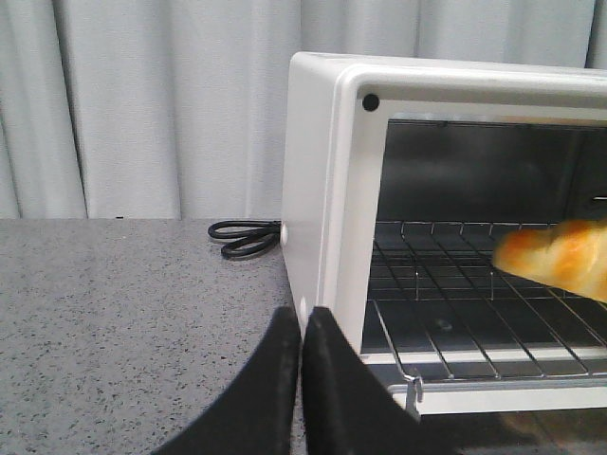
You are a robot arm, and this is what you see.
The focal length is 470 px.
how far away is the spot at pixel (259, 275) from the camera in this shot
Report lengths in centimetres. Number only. 45.7
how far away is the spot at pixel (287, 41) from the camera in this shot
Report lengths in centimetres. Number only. 51.1
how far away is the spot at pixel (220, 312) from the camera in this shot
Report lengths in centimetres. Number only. 39.4
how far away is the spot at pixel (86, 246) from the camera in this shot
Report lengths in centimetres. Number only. 49.9
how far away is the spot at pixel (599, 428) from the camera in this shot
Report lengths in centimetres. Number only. 28.9
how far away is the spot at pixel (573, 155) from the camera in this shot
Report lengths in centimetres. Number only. 49.4
